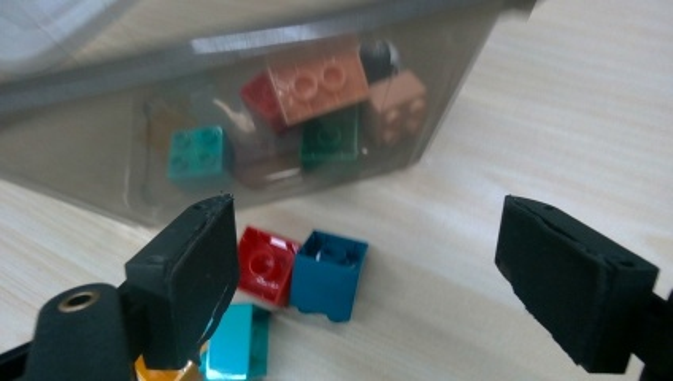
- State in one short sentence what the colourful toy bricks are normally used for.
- They are snapped together to build things in play.
- Could you figure out which of pixel (38, 257) and the blue brick at (329, 272) is farther away? Reply in plain English.
- Depth comparison of pixel (38, 257) and the blue brick at (329, 272): the farther is pixel (38, 257).
- Depth estimate for pixel (391, 162), please. Give it in inches. Reply in plain English.
- The photo places pixel (391, 162) at a depth of 7.7 in.
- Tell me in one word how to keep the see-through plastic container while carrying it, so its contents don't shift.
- Level
- How far are pixel (38, 257) and the red brick at (265, 265) from each other (inches)? Reply in plain English.
- Straight-line distance, pixel (38, 257) to the red brick at (265, 265): 5.7 in.
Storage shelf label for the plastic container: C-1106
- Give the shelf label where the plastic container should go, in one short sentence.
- The plastic container should go to shelf C-1106.
- I want to know how far pixel (143, 78) is from the camera. Give it in inches. Reply in plain English.
- The distance from the camera to pixel (143, 78) is 3.4 in.
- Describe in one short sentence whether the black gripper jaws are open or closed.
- The gripper jaws are open.
